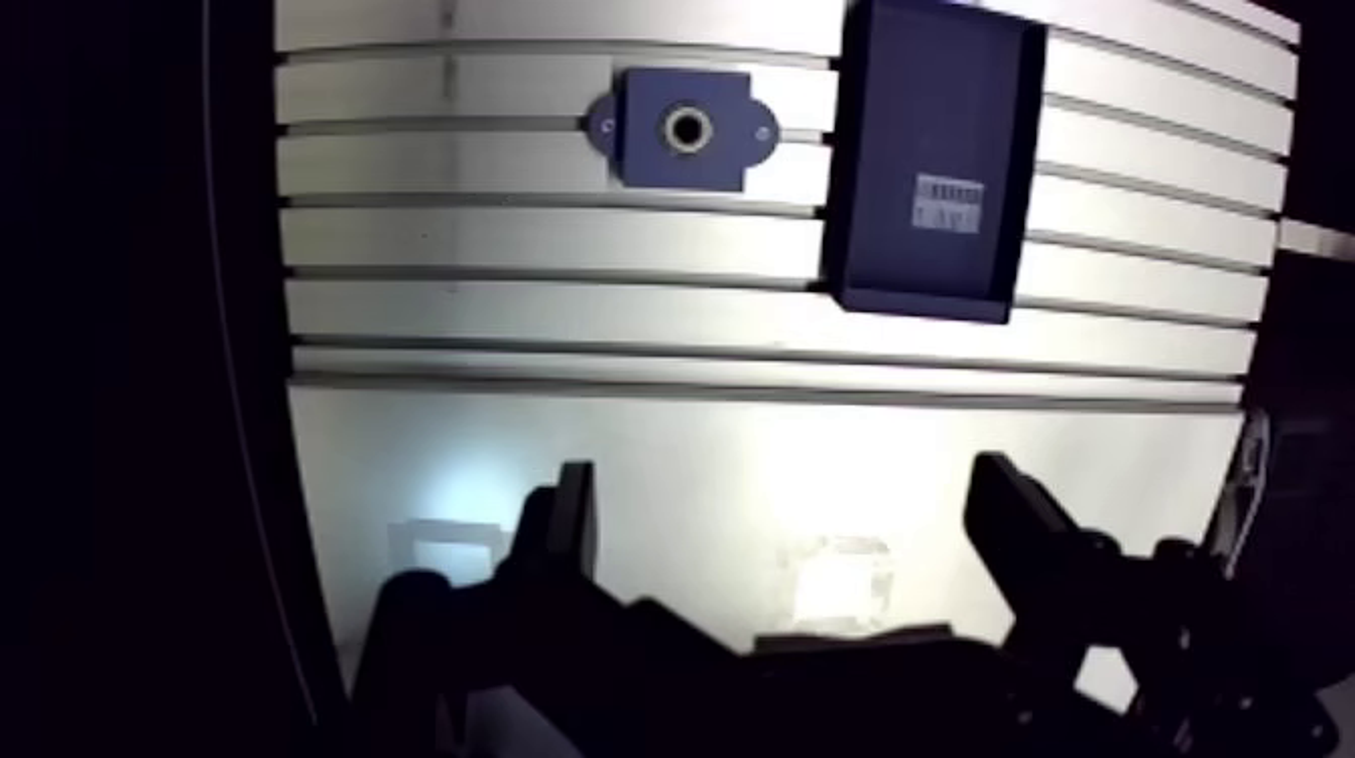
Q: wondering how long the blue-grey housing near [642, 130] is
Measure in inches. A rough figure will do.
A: Estimated 5 inches.
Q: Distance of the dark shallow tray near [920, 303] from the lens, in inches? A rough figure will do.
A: 19 inches from the camera.
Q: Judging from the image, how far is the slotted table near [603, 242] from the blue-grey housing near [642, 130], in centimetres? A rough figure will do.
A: approx 8 centimetres
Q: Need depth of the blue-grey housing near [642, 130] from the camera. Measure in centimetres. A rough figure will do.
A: Looks like 45 centimetres.
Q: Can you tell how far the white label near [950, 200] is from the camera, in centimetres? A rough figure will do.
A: It's roughly 48 centimetres from the lens.
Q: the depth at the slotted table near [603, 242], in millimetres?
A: 496 millimetres, roughly.
